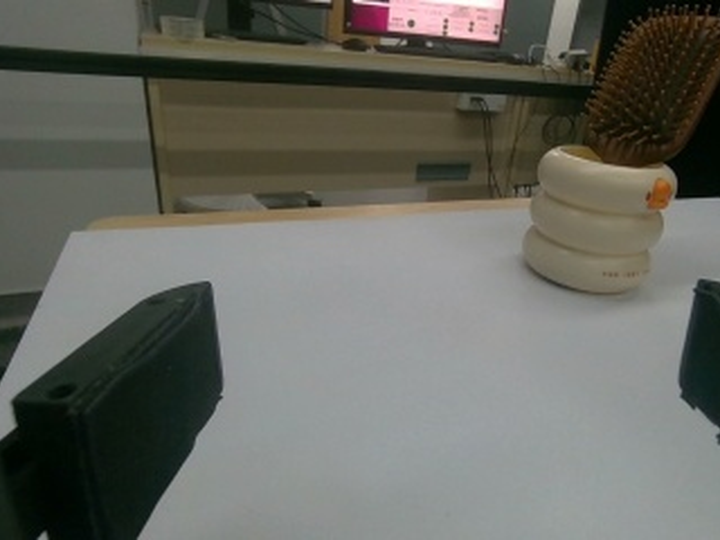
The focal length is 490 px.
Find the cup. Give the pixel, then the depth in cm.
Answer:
[599, 221], 34.6 cm

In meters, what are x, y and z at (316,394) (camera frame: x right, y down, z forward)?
(-0.022, 0.064, 0.252)

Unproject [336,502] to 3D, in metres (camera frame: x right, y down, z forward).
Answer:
(-0.009, 0.092, 0.194)

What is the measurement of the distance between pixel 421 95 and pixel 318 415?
1455mm

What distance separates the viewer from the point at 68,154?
127.6cm

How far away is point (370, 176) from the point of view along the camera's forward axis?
5.290 feet

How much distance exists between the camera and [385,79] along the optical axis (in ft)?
3.848

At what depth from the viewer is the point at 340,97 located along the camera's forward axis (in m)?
1.460

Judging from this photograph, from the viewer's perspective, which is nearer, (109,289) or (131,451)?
(131,451)

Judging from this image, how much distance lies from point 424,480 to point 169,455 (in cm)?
15.3

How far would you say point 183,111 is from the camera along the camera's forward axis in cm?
134.7

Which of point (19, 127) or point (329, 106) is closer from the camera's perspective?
point (19, 127)

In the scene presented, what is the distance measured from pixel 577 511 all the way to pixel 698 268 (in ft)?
1.118

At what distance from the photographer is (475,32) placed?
178.2cm

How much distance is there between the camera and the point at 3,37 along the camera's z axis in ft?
3.705

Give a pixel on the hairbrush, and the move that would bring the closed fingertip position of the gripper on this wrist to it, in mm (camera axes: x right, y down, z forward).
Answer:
(660, 86), offset (208, -146, 237)

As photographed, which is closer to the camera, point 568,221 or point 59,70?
point 568,221

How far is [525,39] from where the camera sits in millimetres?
2285

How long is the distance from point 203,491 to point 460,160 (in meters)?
1.619
